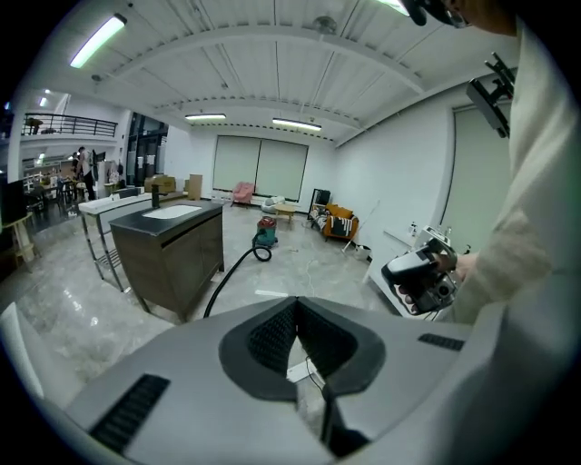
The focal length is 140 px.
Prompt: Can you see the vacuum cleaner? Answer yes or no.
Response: yes

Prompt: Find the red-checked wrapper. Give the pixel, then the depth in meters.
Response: not in this picture

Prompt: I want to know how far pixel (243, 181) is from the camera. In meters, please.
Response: 4.90 metres

